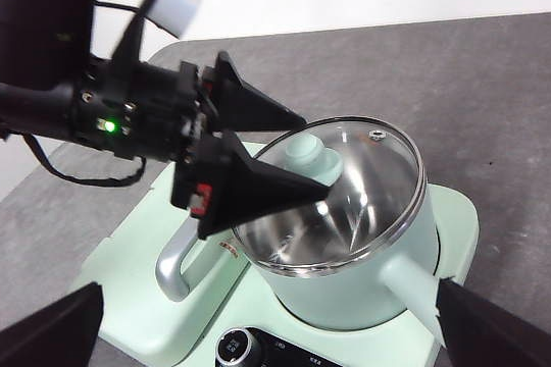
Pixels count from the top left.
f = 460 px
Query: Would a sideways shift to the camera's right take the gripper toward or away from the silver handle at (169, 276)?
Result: away from
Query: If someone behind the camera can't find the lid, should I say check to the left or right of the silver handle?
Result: right
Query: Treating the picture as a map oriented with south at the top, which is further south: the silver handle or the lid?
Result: the lid
